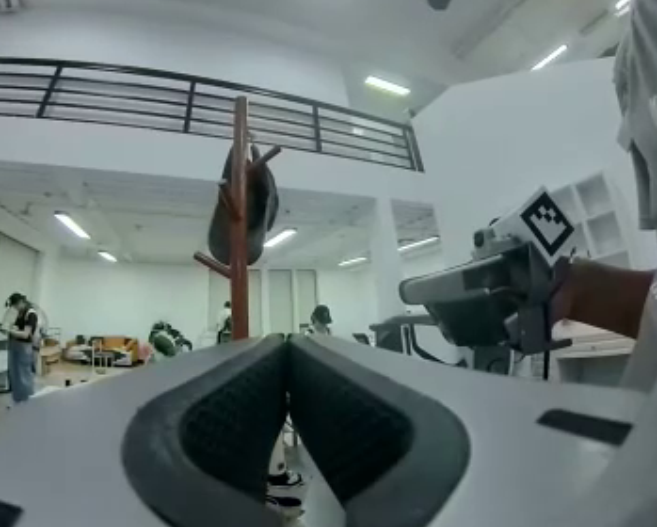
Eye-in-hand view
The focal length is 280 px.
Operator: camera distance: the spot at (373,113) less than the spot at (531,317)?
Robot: no
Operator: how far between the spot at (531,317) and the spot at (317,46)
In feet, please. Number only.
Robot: 14.7
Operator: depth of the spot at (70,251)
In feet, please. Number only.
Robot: 15.8
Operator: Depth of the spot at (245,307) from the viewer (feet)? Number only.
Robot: 1.7
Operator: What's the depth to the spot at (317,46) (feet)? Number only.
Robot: 11.1
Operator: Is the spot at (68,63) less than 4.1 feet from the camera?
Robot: no
